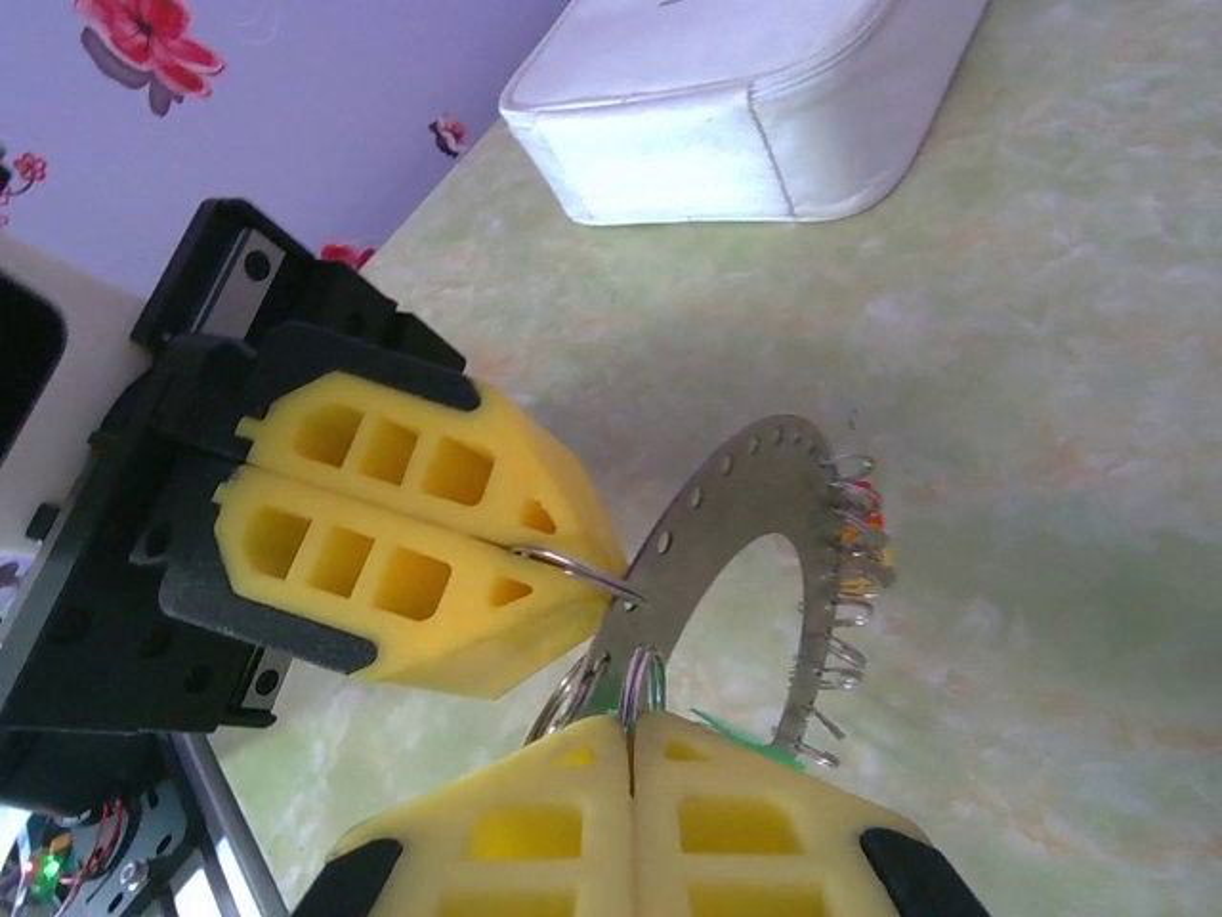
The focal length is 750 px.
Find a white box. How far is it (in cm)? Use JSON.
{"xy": [673, 109], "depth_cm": 39.8}
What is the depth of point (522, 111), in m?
0.469
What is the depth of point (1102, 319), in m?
0.307
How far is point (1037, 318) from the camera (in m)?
0.322
